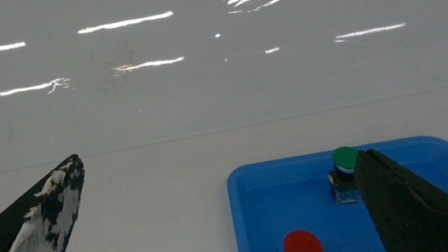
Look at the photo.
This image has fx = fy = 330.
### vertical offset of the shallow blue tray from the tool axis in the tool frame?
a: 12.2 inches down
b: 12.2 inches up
a

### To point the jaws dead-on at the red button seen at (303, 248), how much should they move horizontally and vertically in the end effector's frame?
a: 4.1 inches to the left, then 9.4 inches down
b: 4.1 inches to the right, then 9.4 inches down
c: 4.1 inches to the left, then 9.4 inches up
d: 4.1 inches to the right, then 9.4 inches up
b

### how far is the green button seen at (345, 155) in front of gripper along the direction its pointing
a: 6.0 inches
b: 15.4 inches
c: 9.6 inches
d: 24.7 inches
c

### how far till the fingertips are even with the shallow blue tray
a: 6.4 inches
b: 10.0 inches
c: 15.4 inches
b

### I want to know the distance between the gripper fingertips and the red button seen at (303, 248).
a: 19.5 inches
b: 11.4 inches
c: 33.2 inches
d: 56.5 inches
b

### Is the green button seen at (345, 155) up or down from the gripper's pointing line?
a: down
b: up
a

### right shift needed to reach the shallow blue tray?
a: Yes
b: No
a

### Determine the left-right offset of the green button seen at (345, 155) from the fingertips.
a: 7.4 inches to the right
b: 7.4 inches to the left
a

